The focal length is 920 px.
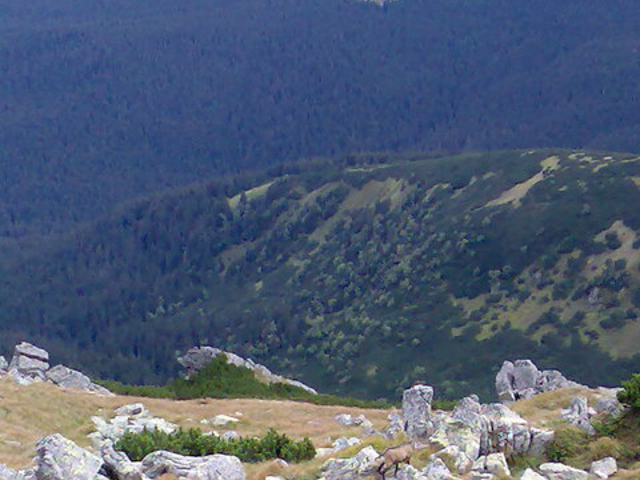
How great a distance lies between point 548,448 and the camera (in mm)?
30671

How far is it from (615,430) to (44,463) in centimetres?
1946

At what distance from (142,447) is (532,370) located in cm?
3907

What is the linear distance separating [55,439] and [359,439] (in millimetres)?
14179

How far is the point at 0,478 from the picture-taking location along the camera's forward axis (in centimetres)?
2560

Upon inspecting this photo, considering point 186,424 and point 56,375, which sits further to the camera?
point 56,375

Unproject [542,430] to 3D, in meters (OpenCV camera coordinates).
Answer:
(8.01, 6.87, 32.01)

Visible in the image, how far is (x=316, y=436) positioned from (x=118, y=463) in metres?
15.2

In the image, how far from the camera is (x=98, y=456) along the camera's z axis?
90.1 ft

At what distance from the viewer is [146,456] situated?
30954 mm

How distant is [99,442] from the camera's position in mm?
37583

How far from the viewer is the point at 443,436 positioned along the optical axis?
29.7m

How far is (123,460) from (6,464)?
5.87 m

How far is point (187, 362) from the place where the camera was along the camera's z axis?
262 feet

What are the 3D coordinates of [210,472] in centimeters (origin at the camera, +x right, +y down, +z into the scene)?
(-335, 716, 2798)

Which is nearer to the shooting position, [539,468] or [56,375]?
[539,468]

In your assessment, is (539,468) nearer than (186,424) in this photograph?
Yes

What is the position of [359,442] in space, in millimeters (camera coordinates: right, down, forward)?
(1489, 7676, 34170)

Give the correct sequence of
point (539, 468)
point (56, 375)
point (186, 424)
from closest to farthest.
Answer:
point (539, 468) → point (186, 424) → point (56, 375)

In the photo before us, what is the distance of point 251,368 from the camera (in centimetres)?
7231

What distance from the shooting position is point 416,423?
3380 cm

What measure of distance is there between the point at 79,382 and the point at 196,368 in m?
12.7

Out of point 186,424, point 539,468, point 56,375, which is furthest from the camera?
point 56,375
